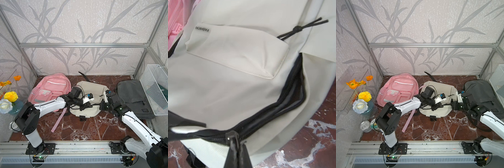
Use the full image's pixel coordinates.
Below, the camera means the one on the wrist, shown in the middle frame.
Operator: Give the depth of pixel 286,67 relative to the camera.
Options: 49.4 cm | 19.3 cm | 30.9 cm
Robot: 19.3 cm
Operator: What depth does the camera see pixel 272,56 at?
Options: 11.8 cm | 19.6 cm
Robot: 19.6 cm
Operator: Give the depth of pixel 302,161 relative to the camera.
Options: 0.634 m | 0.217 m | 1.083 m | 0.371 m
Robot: 0.217 m
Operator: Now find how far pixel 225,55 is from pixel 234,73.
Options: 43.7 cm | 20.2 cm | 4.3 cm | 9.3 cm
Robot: 4.3 cm
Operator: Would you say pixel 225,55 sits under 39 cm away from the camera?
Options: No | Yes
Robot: Yes
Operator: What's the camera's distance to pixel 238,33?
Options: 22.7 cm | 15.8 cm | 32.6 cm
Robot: 22.7 cm
